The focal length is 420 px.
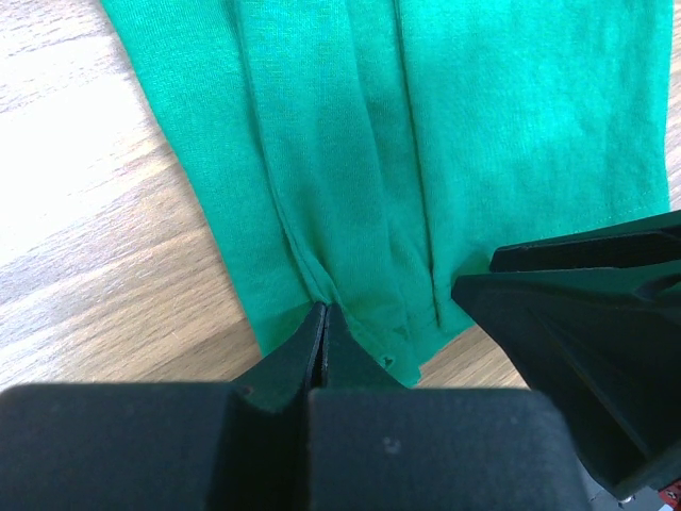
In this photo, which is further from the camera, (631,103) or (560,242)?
(631,103)

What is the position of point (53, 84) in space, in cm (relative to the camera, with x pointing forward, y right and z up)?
(10.9, -7.6, 4.6)

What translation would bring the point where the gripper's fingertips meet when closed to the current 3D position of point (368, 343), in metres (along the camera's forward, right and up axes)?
(0.007, 0.016, -0.012)

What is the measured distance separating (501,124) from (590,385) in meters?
0.099

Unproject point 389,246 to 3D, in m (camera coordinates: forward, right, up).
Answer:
(0.151, 0.017, 0.005)

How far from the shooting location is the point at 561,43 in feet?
0.534

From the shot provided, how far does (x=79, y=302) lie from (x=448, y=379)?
147 millimetres

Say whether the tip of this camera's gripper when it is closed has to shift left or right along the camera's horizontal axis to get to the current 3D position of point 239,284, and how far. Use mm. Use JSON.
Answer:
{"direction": "left", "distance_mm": 27}

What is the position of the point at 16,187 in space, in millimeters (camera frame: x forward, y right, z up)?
(110, -88, 20)

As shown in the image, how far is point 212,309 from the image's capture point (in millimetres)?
138

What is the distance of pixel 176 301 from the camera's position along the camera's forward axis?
0.133 meters

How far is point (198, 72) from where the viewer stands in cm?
11.7

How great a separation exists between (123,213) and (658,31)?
0.727ft

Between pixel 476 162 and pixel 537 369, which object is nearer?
pixel 537 369

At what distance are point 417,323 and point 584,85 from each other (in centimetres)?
12.1

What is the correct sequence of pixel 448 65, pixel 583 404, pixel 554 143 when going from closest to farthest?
pixel 583 404, pixel 448 65, pixel 554 143

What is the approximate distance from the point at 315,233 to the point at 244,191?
0.089 ft

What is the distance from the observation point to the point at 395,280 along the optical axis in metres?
0.154

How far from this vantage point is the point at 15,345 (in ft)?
0.389

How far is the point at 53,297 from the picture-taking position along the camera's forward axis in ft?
0.392

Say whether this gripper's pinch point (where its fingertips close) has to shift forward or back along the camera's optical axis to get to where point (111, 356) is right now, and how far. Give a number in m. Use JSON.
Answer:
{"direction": "back", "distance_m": 0.020}

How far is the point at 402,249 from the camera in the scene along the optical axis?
0.508 ft

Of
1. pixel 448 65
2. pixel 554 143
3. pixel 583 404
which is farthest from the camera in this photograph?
pixel 554 143

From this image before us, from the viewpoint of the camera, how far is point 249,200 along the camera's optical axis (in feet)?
0.430

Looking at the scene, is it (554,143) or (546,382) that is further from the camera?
(554,143)

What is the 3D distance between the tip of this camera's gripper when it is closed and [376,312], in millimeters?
19
